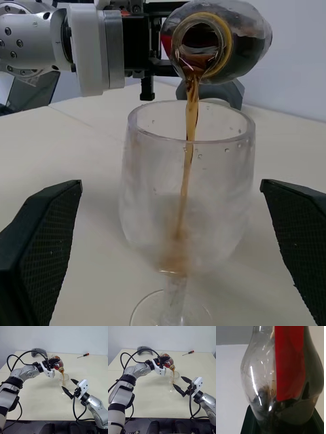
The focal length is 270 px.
[request] The point at x=64, y=219 is less than 6 in from camera, true? True or false?
[reply] true
[request] Is the point at x=119, y=44 at less than 5 in from the camera? True or false?
[reply] false
[request] Range to the point at x=89, y=55? In inches, please.
[reply] 6.5 in, roughly.
